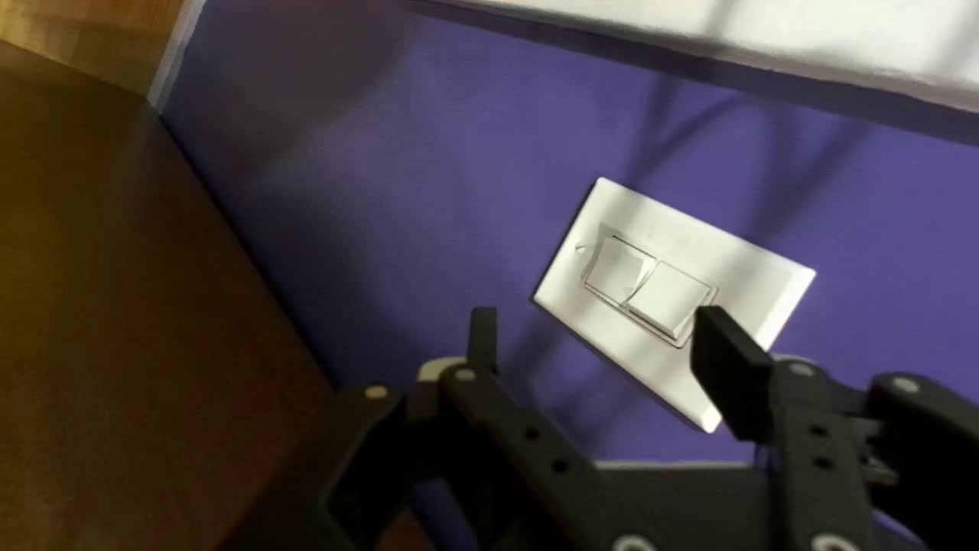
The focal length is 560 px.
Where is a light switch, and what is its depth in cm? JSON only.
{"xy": [733, 259], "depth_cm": 24.2}
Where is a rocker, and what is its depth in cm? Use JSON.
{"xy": [668, 299], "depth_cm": 25.7}
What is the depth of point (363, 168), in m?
0.50
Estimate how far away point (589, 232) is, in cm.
29.9
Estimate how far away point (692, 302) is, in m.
0.25
